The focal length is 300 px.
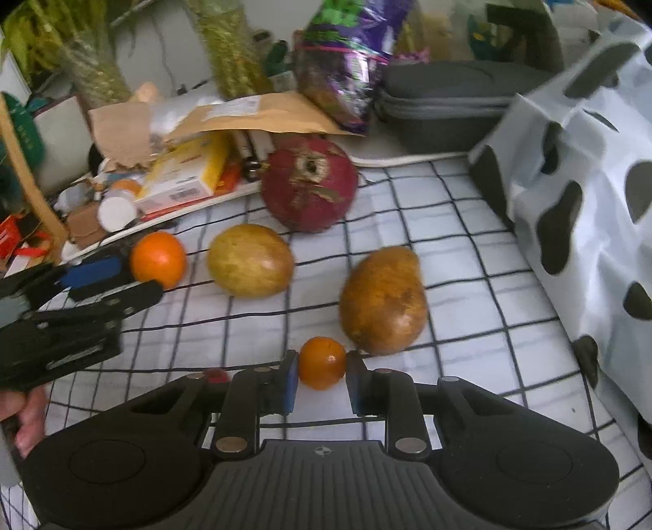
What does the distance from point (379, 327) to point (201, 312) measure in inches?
5.73

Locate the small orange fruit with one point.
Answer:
(321, 361)

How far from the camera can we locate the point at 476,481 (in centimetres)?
4.2

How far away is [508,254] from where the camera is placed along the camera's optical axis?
7.43 inches

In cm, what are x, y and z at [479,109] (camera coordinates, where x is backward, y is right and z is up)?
(-19.8, 13.0, 14.4)

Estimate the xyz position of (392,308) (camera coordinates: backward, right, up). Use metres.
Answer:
(-0.152, 0.036, -0.012)

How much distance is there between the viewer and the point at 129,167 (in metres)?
0.313

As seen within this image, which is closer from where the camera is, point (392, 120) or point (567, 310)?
point (567, 310)

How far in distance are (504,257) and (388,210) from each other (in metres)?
0.100

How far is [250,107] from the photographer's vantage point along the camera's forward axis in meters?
0.280

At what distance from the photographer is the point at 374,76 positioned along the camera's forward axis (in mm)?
259

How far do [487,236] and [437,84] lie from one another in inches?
5.50

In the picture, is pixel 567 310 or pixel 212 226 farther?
pixel 212 226

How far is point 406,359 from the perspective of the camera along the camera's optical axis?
6.62 inches

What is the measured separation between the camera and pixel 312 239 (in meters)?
0.243

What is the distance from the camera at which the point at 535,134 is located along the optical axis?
0.529 feet

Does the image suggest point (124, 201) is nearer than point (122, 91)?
Yes

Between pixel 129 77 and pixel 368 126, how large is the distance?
939 mm
